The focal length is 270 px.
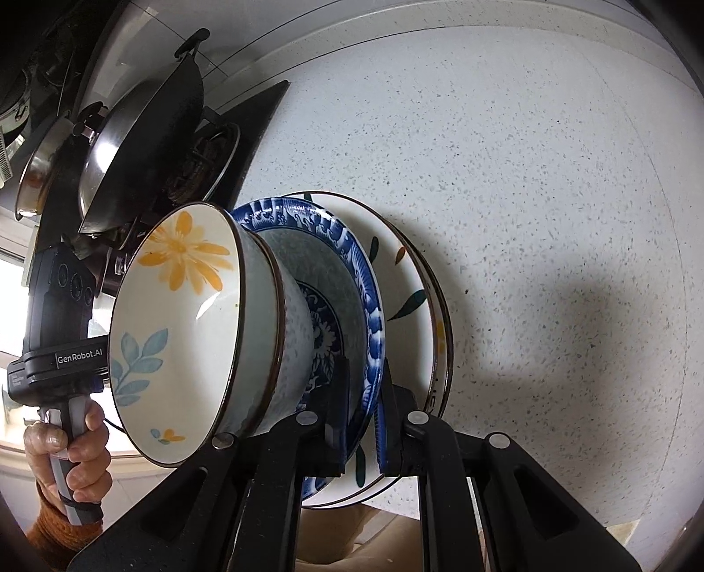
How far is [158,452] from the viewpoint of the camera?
89 mm

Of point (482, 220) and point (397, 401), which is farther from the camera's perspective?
point (482, 220)

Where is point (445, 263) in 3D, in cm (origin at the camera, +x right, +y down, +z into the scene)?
(6.0, -2.1, 16.7)

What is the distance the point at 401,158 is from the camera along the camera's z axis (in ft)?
0.66

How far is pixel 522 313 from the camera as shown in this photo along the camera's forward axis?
13.8 cm

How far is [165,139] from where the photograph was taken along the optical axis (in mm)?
243

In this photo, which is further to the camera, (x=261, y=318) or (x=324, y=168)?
(x=324, y=168)

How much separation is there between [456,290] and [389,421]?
109 mm

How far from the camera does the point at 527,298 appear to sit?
0.455 feet

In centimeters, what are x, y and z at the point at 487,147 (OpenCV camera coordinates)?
(10.5, -11.6, 16.9)

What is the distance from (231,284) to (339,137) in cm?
18.6

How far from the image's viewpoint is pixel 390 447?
68 mm

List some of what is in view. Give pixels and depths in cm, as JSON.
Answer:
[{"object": "lidded wok", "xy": [145, 145], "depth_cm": 21.8}, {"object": "pale green flower bowl", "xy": [185, 317], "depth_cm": 15.2}, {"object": "burner", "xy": [207, 163], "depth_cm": 34.4}, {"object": "blue patterned bowl", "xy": [348, 247], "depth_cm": 11.6}]

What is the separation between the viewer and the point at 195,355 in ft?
0.49

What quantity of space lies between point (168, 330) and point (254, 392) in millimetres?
105

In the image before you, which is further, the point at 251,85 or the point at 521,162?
the point at 251,85

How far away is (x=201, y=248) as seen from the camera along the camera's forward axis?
144mm
